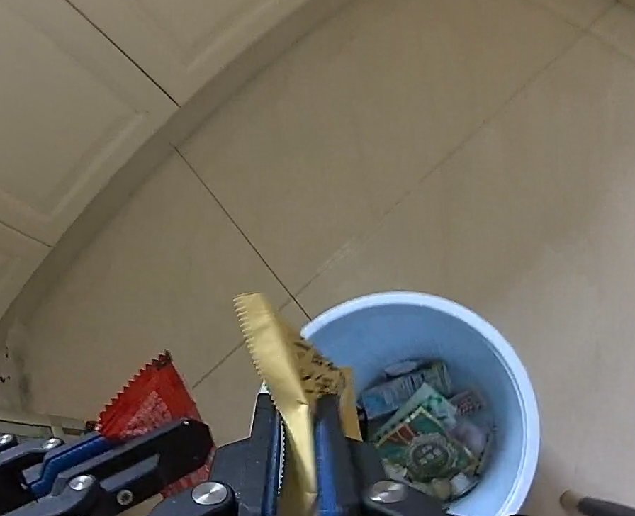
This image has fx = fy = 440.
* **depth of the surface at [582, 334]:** 548 millimetres
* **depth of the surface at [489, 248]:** 656 millimetres
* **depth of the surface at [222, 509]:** 70 millimetres
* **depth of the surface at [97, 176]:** 852 millimetres
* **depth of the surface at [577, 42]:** 729 millimetres
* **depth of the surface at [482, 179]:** 708 millimetres
